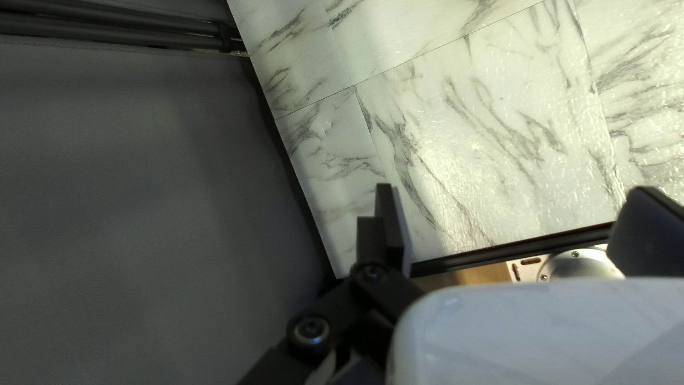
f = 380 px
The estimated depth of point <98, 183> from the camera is 408 mm.
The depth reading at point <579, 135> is 515 mm.
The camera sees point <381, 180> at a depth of 634 mm.
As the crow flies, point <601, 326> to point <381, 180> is 568 mm.
